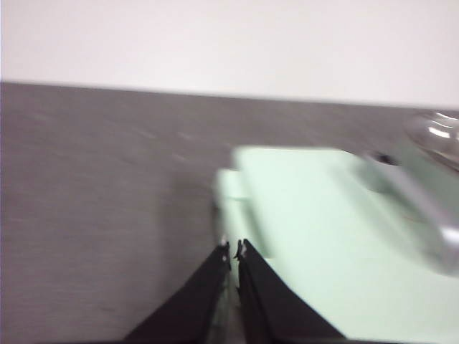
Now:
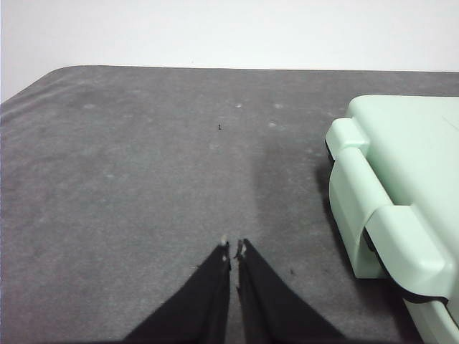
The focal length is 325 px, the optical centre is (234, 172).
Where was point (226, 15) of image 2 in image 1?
[137, 43]
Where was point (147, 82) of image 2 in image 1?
[55, 106]
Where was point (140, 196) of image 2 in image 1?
[51, 240]
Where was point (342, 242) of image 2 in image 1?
hidden
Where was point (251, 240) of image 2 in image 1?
[155, 278]
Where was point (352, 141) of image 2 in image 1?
[235, 195]
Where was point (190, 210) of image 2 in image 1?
[100, 252]
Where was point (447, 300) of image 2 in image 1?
hidden
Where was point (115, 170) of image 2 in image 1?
[23, 214]
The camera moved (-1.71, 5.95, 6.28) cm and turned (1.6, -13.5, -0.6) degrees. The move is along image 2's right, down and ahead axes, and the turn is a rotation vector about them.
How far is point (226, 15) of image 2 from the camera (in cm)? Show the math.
In image 1: (137, 43)
Lens distortion: small
With the camera's turn undone = (137, 43) rotated by (-1.6, 13.5, 0.6) degrees = (218, 58)
Shift in y = 58 − 15 = 43 px
Pixels from centre = 58 − 172 = -114 px
Depth = (focal length × move down − pixels from centre × move ahead) / shift = (325 × 5.95 − (-114) × 6.28) / 43 = (1933.75 − (-715.92)) / 43 = 2649.67 / 43 = 61.6 cm
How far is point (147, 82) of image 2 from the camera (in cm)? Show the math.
In image 1: (55, 106)
Lens distortion: small
With the camera's turn undone = (55, 106) rotated by (-1.6, 13.5, 0.6) degrees = (146, 120)
Shift in y = 120 − 82 = 38 px
Pixels from centre = 120 − 172 = -52 px
Depth = (focal length × move down − pixels from centre × move ahead) / shift = (325 × 5.95 − (-52) × 6.28) / 38 = (1933.75 − (-326.56)) / 38 = 2260.31 / 38 = 59.5 cm
